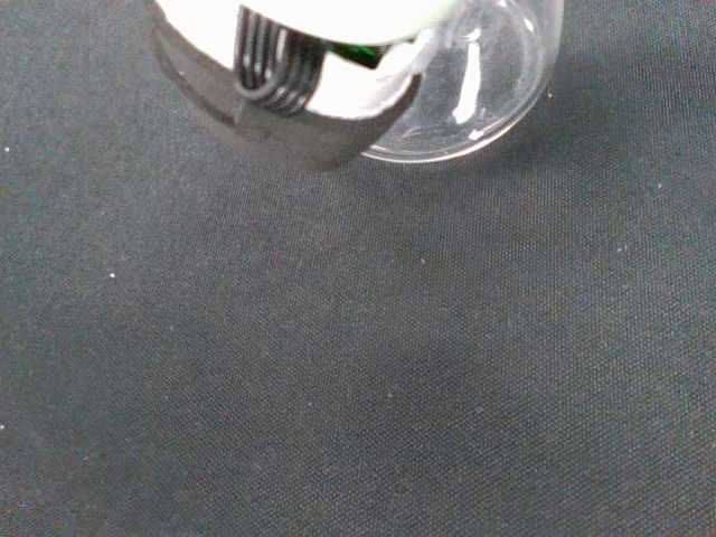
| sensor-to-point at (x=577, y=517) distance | 12.7cm |
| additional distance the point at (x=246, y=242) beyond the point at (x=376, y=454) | 2.7cm |
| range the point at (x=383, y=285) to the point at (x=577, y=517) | 6.1cm |
